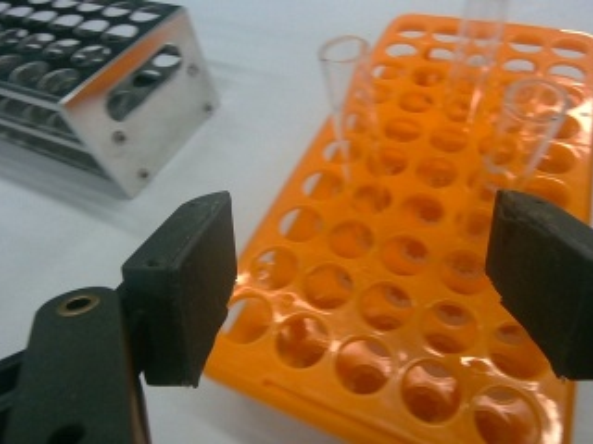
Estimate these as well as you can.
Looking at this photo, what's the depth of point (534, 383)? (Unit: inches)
~4.5in.

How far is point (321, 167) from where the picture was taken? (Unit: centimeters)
~18.3cm.

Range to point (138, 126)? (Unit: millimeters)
~248mm.

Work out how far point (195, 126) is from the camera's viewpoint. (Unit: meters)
~0.290m.

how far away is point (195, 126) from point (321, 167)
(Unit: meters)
~0.141m.

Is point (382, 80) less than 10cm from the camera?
No.

